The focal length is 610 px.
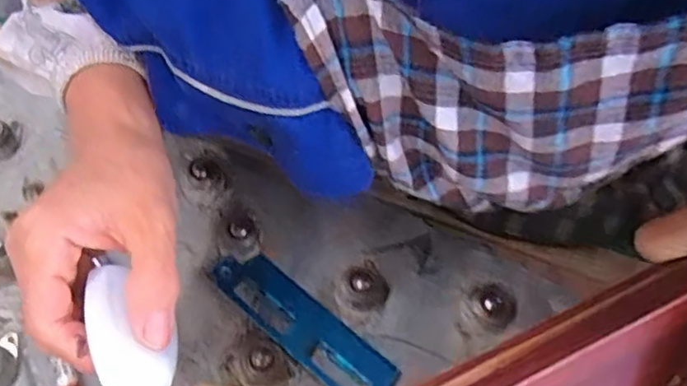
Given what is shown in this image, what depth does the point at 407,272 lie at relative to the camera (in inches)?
16.11

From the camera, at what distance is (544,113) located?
0.757 ft

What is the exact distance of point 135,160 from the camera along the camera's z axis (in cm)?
26.7

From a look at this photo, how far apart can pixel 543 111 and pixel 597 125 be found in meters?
0.024

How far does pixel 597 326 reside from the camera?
0.270m

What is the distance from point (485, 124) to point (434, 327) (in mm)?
182

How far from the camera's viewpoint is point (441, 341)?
0.389 m

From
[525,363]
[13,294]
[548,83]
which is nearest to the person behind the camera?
[548,83]

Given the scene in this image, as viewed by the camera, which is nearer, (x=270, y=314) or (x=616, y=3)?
(x=616, y=3)

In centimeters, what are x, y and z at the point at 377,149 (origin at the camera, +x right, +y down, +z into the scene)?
(1.4, -1.9, 27.8)

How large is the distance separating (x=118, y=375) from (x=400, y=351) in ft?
0.647

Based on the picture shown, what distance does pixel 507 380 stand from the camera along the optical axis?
25.0 centimetres

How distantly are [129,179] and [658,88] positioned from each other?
0.206m

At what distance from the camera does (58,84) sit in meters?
0.315

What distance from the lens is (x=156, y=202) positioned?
25.8 cm

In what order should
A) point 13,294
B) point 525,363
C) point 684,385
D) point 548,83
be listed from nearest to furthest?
1. point 548,83
2. point 525,363
3. point 684,385
4. point 13,294

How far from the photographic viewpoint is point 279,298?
1.272 ft

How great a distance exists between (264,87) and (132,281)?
98 millimetres

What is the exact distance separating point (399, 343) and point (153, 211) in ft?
0.634

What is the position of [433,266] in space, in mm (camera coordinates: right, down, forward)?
(58, 49, 415)

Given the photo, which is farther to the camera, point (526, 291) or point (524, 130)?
point (526, 291)

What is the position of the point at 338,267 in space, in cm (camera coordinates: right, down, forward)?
(-0.4, 5.0, 40.5)
